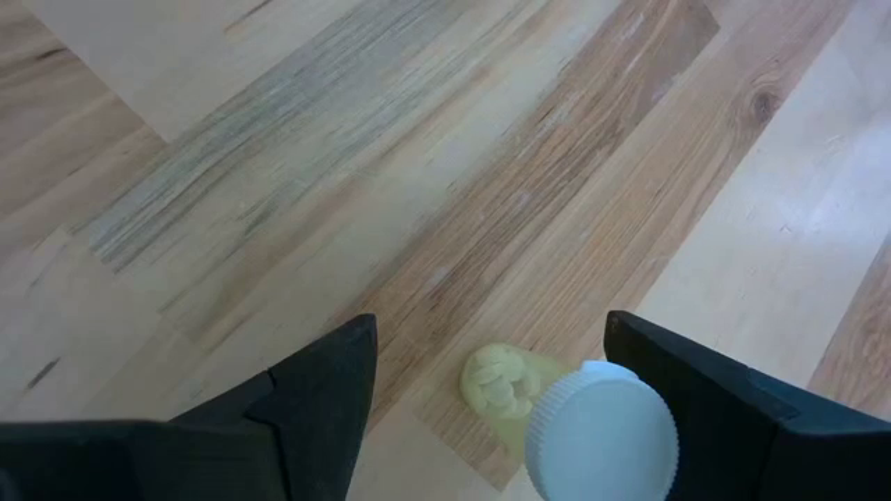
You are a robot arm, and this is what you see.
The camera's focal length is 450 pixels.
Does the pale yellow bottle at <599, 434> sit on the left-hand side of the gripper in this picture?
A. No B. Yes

A

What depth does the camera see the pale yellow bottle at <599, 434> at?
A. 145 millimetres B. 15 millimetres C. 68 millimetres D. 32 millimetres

C

